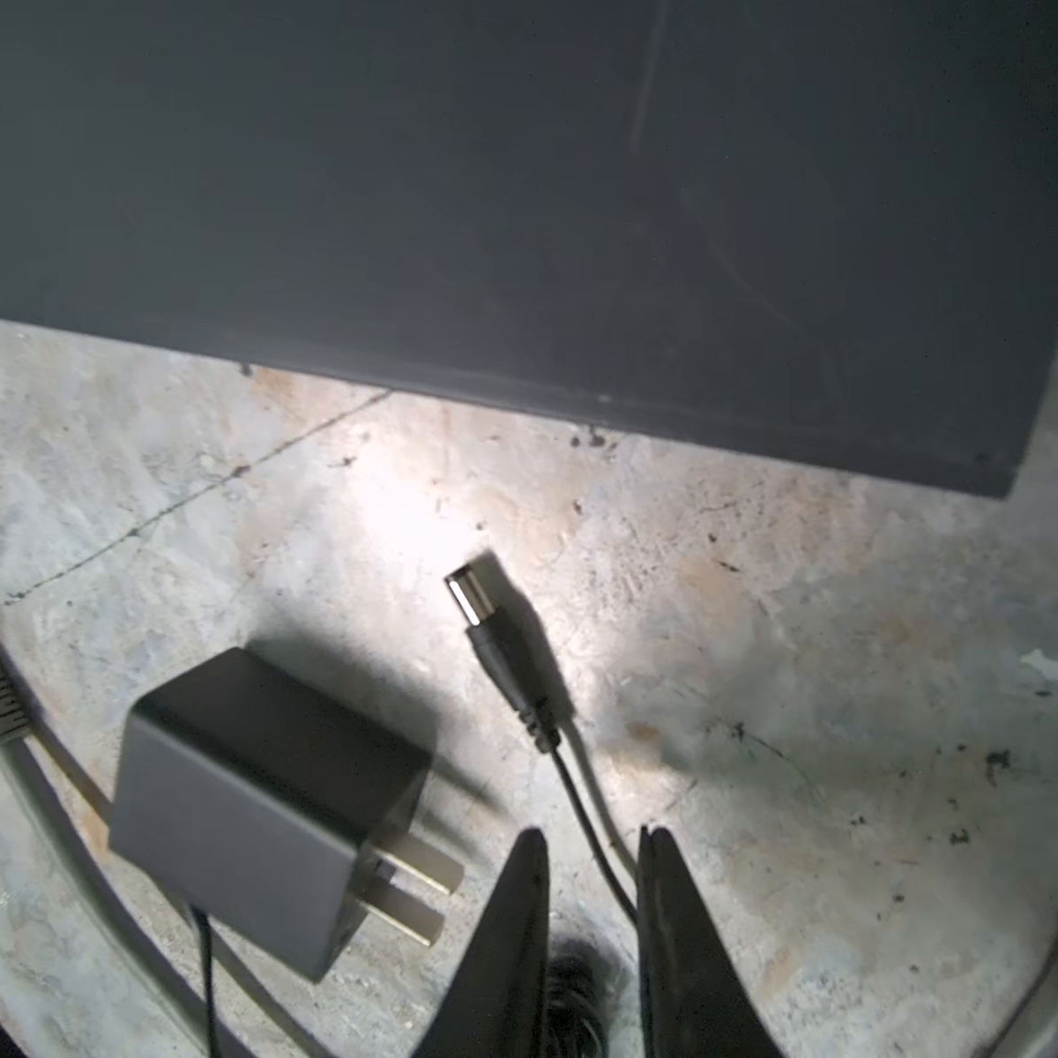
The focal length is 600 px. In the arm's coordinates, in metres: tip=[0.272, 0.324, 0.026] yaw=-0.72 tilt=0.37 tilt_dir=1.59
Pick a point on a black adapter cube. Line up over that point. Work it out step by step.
Black adapter cube: pixel (269, 787)
Going straight down, the gripper lands at: (582, 861)
Error right in the image ~ -0.056 m
Error up in the image ~ 0.006 m
Image right, in the arm's axes = (cos(yaw), sin(yaw)) = (cos(-0.72), sin(-0.72)) = (0.752, -0.659)
Image up, in the arm's axes = (-sin(yaw), cos(yaw)) = (0.659, 0.752)
Move = error right * image right + error up * image up = -0.056 * (0.752, -0.659) + 0.006 * (0.659, 0.752) = (-0.038, 0.041) m
Target = tip + move = (0.272, 0.324) + (-0.038, 0.041) = (0.234, 0.365) m
Length of the move = sqrt((-0.038)**2 + 0.041**2) = 0.056 m
Already lined up (within 0.02 m)? 0.056 >= 0.02, so no
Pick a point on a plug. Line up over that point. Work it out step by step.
Plug: pixel (480, 607)
Going straight down, the gripper lands at: (582, 861)
Error right in the image ~ -0.023 m
Error up in the image ~ 0.033 m
Image right, in the arm's axes = (cos(yaw), sin(yaw)) = (cos(-0.72), sin(-0.72)) = (0.752, -0.659)
Image up, in the arm's axes = (-sin(yaw), cos(yaw)) = (0.659, 0.752)
Move = error right * image right + error up * image up = -0.023 * (0.752, -0.659) + 0.033 * (0.659, 0.752) = (0.004, 0.040) m
Target = tip + move = (0.272, 0.324) + (0.004, 0.040) = (0.276, 0.364) m
Length of the move = sqrt(0.004**2 + 0.040**2) = 0.040 m
Already lined up (within 0.02 m)? 0.040 >= 0.02, so no
